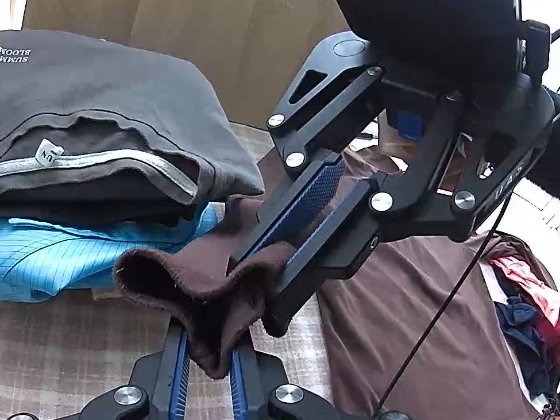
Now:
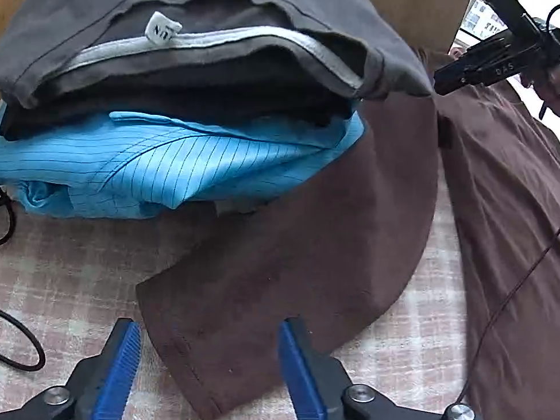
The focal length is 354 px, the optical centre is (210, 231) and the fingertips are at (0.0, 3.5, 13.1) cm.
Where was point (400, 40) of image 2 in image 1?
[242, 147]
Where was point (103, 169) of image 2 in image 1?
[3, 264]
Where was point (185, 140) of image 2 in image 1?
[63, 243]
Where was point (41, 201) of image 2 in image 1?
out of view
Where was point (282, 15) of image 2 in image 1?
[141, 139]
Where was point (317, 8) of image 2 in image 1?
[173, 127]
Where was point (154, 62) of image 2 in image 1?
[42, 180]
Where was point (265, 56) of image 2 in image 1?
[125, 174]
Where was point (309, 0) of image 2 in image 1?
[168, 120]
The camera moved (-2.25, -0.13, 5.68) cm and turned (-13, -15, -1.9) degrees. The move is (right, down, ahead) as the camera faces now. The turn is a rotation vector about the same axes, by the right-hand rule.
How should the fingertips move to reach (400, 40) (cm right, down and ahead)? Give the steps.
Match in image 1: (242, 147)
Lens distortion: too large to triangulate
Depth by eye ≈ 17.8 cm
Right of the camera ≈ 12.1 cm
Down from the camera ≈ -12.2 cm
Offset = (right, down, depth) - fingertips = (12.1, -12.2, 17.8) - (0.0, 3.5, 13.1) = (12.1, -15.7, 4.7) cm
Is that point where the fingertips would close? no
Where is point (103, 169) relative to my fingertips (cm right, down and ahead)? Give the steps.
Match in image 1: (3, 264)
Lens distortion: too large to triangulate
Depth by eye ≈ 15.2 cm
Right of the camera ≈ -4.8 cm
Down from the camera ≈ -2.8 cm
Offset = (right, down, depth) - fingertips = (-4.8, -2.8, 15.2) - (0.0, 3.5, 13.1) = (-4.8, -6.3, 2.1) cm
Is that point where the fingertips would close? no
